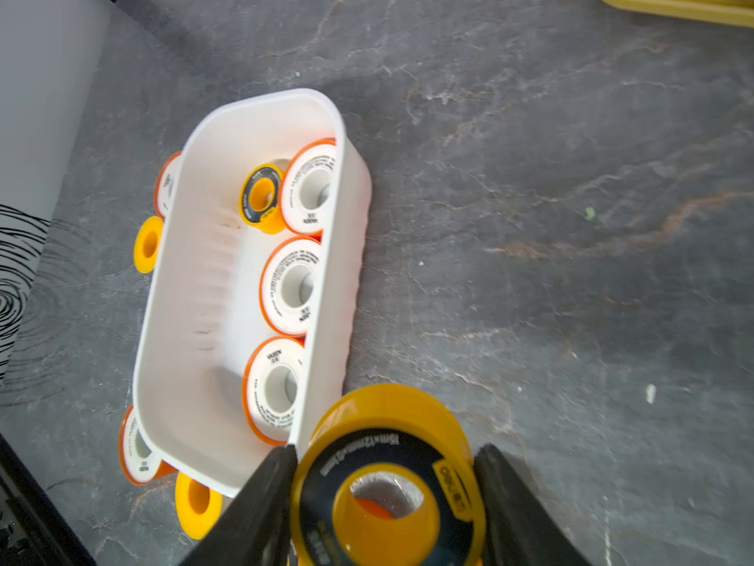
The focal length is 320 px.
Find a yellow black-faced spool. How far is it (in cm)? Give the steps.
Position in the image: (258, 201)
Edge pixels: (260, 165), (263, 231)
Apparent size = sqrt((263 - 260)**2 + (231 - 165)**2) = 66 px
True size ~ 5.7 cm
Depth = focal length * true size / apparent size = 320 * 5.7 / 66 = 27.6 cm
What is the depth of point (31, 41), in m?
0.493
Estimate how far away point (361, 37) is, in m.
0.283
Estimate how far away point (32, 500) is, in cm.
40.2
